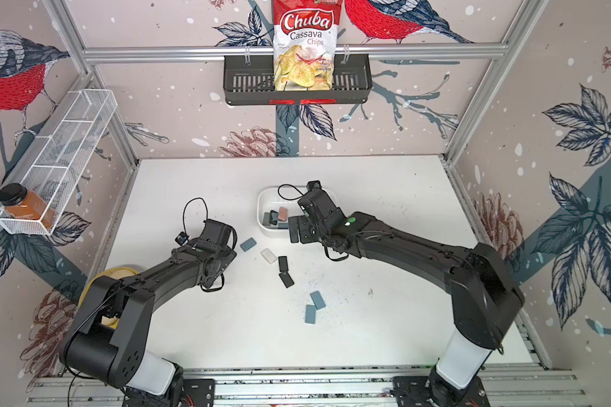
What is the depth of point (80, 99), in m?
0.907
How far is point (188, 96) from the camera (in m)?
1.100
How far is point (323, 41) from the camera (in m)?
0.863
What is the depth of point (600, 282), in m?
0.708
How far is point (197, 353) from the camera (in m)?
0.824
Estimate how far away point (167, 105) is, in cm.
111.2
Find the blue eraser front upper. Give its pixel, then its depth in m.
(318, 300), 0.893 m
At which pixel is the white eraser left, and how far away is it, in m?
(267, 255), 0.976 m
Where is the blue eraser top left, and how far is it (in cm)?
(249, 243), 99.8 cm
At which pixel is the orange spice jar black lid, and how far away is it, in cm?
(19, 201), 60.2 cm
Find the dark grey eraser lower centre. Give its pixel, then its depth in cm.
(286, 279), 92.5 cm
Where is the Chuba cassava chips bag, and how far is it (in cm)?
(305, 25), 86.5 cm
